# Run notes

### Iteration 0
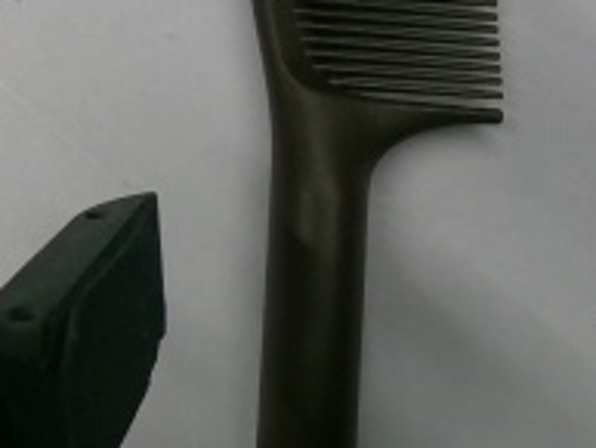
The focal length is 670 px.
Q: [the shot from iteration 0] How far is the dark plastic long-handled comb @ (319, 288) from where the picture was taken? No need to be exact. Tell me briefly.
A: That's 126 mm.
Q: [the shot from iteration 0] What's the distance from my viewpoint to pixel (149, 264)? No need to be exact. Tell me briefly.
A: Roughly 94 mm.

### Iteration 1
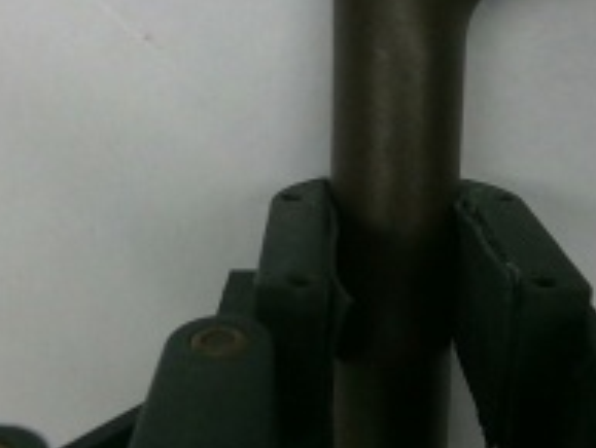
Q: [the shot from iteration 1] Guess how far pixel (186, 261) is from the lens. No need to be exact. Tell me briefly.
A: About 112 mm.
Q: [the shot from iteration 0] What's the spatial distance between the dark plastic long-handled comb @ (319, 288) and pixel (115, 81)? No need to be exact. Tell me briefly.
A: The distance is about 57 mm.

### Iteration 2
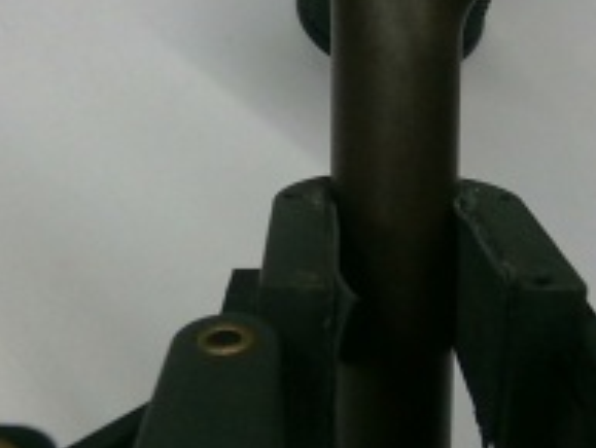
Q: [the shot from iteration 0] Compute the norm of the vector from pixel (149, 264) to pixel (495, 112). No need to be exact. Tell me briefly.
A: It comes to 74 mm.
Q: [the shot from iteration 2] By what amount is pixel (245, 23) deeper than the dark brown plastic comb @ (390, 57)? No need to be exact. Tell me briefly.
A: It's 210 mm farther away.

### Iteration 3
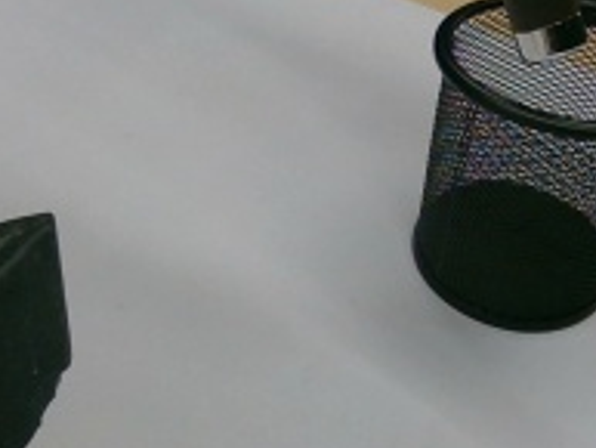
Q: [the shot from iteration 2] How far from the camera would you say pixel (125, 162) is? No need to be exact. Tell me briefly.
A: It's 243 mm away.
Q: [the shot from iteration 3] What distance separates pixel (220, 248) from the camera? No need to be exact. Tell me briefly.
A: Roughly 284 mm from the viewpoint.
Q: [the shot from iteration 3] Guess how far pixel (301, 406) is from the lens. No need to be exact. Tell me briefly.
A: Somewhere near 231 mm.
